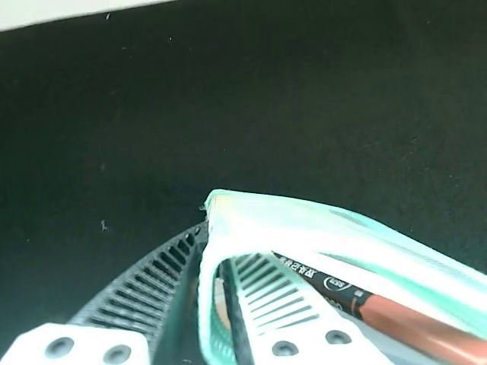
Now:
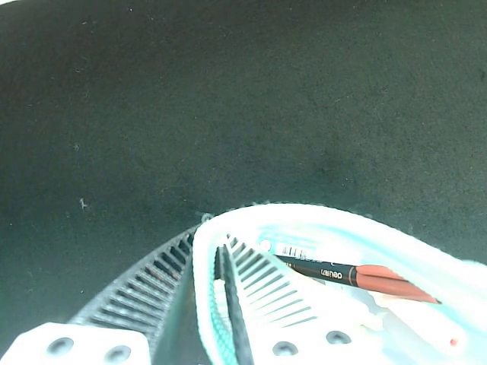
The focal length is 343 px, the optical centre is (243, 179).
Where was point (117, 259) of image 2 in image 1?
hidden
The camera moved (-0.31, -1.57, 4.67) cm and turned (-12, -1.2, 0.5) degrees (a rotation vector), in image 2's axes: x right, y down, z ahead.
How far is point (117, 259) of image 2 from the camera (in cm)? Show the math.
Match in image 1: hidden, so can't triangulate
Estimated depth ≈ 24.4 cm
